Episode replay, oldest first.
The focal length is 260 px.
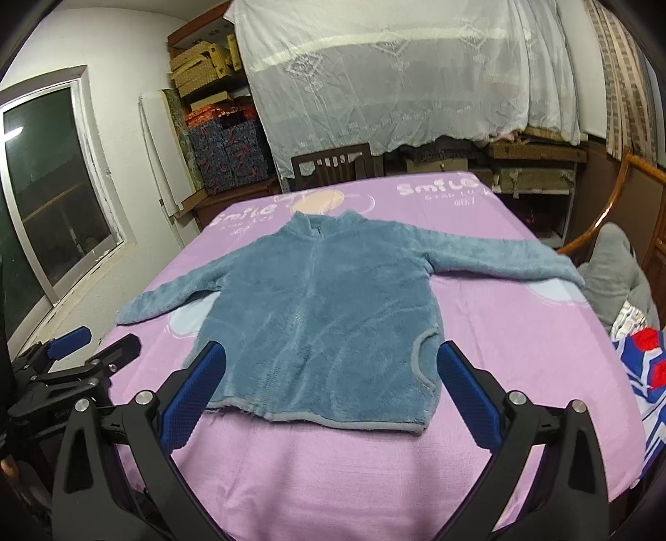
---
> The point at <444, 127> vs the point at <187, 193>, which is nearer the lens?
The point at <444, 127>
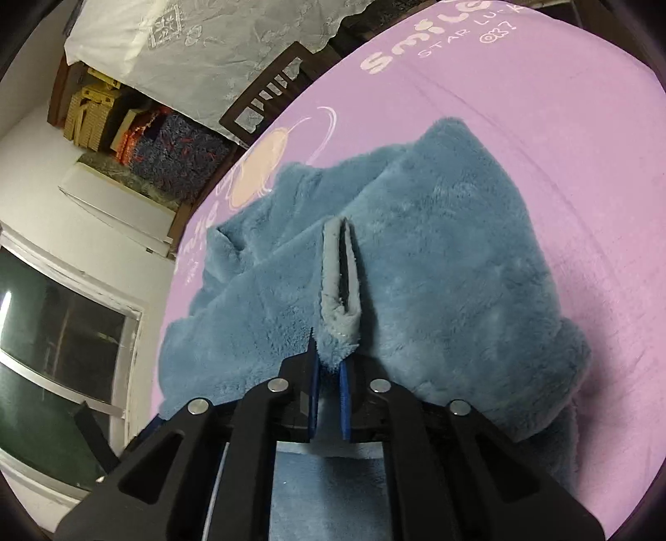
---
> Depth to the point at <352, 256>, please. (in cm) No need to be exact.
12 cm
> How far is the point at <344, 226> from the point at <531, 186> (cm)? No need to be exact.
11 cm
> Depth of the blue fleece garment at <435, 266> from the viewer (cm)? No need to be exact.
10 cm
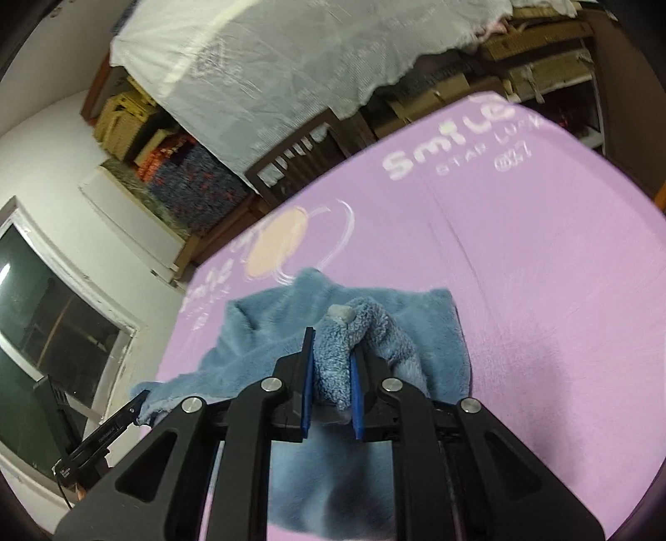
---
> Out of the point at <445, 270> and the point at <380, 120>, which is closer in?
The point at <445, 270>
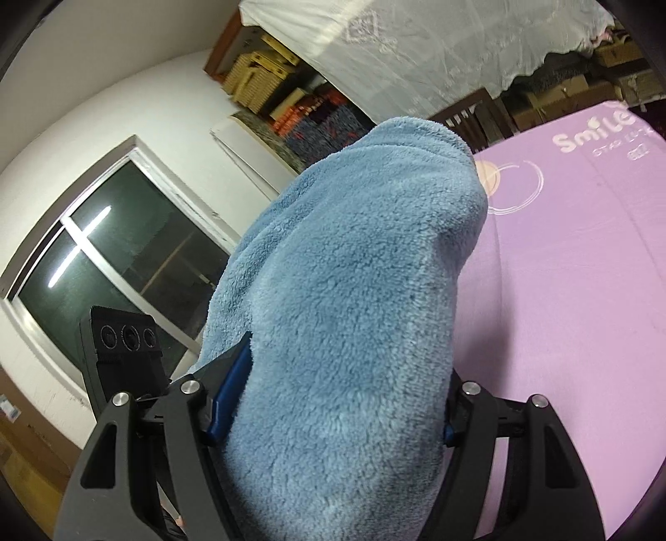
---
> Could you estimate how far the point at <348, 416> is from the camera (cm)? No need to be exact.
7 cm
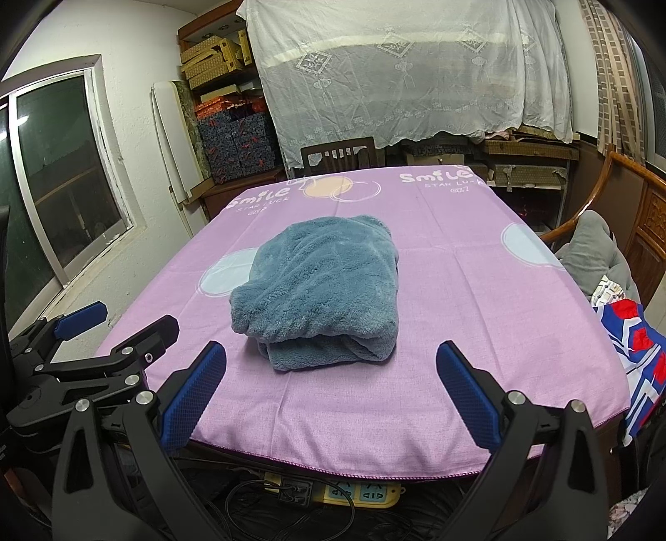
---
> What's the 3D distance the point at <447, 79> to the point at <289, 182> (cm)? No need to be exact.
103 cm
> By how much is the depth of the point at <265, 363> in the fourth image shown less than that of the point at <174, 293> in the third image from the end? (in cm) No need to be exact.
120 cm
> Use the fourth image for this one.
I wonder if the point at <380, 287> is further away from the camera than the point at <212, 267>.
Nope
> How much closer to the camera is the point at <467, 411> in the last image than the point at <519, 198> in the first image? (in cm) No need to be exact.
108 cm
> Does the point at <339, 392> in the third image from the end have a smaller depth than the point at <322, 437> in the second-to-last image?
Nope
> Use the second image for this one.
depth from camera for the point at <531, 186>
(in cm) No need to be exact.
10 cm
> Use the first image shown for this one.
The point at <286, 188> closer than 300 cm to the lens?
Yep
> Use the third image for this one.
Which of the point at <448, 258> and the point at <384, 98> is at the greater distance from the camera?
The point at <384, 98>
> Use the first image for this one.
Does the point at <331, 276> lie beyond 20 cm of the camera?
Yep
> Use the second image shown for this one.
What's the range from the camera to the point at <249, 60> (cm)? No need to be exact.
64 cm
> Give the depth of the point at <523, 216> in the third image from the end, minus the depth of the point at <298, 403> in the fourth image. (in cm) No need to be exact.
11 cm
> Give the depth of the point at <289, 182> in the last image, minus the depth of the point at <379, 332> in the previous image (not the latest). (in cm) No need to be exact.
82 cm
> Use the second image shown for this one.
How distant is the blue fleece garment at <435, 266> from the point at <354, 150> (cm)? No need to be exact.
16 cm
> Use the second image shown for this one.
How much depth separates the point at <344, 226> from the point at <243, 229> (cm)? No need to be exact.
12 cm
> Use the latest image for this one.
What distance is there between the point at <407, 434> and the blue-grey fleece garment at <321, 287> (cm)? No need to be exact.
17 cm
